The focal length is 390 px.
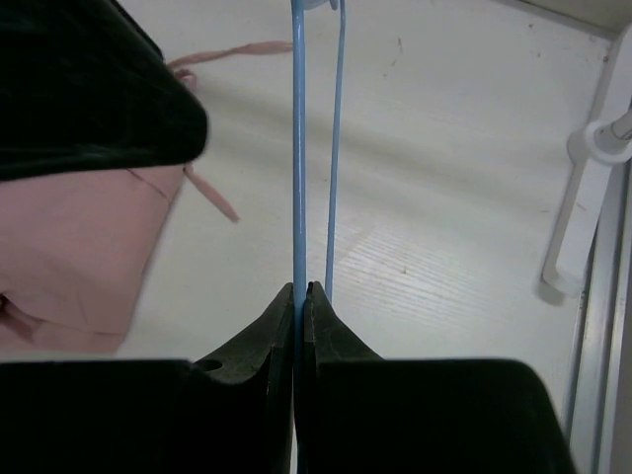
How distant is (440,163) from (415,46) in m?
0.16

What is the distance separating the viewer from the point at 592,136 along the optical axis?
421mm

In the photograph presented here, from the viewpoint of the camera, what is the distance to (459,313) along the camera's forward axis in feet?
1.25

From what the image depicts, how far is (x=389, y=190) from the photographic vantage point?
0.41m

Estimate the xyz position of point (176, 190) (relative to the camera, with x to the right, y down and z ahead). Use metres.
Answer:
(-0.137, -0.048, 0.377)

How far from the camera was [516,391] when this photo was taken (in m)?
0.03

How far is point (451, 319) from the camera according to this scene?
0.38 metres

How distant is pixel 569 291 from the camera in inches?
14.58

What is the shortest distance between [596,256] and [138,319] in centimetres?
47.4

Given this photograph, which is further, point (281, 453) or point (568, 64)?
point (568, 64)

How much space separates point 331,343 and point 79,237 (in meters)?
0.31

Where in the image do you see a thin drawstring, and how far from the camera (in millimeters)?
(212,193), 396 millimeters

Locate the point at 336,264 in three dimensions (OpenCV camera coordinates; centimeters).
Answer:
(1.8, 2.4, 38.5)

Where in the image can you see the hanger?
[298, 148]

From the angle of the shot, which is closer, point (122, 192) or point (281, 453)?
point (281, 453)

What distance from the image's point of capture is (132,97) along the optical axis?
77 millimetres

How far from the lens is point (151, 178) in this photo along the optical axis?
1.150 feet

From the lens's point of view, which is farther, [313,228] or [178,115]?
[313,228]

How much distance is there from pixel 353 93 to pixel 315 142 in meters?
0.08
